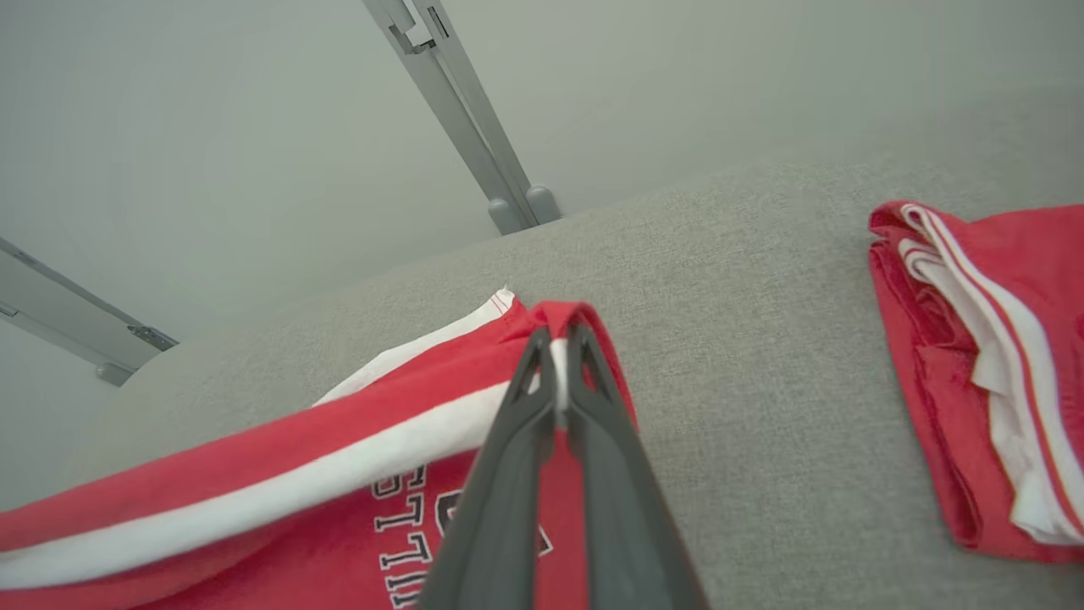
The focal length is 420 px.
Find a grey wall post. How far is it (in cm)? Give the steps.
Position in the image: (473, 118)
Endpoints: (439, 122), (485, 94)
Size in the image = √((485 - 439)² + (122 - 94)²) = 54 px
Physical size ≈ 7.6 cm
Depth = focal length · physical size / size in the image = 420 · 7.6 / 54 = 59.1 cm
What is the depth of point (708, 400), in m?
0.206
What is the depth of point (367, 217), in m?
0.710
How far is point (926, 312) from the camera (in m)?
0.188
